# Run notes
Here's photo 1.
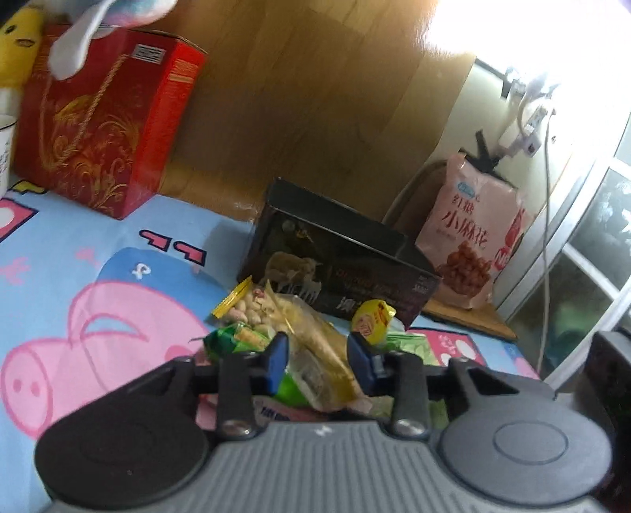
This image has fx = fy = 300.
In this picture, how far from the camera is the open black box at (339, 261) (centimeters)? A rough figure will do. 28
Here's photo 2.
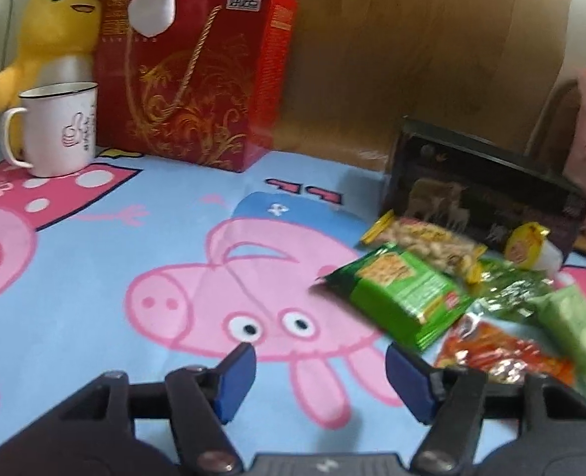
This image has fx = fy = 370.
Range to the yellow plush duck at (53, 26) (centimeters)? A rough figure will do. 29
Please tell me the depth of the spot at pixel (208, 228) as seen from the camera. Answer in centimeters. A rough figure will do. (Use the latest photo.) 27
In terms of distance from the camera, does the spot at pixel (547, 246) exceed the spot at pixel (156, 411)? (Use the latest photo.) Yep.
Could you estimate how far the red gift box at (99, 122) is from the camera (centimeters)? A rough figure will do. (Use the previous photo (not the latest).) 20
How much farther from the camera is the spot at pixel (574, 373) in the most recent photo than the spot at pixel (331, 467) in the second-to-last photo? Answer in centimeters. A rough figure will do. 13
